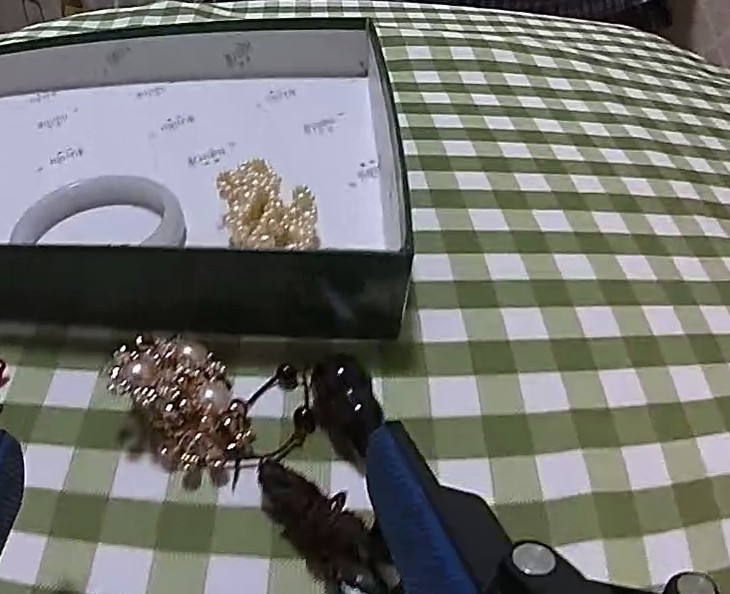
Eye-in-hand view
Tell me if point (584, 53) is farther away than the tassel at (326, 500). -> Yep.
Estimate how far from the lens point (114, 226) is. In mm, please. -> 228mm.
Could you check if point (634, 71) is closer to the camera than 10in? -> Nope.
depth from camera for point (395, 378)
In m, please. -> 0.182m.
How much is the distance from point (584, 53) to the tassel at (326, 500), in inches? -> 15.0in.
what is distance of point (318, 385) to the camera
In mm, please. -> 167mm.
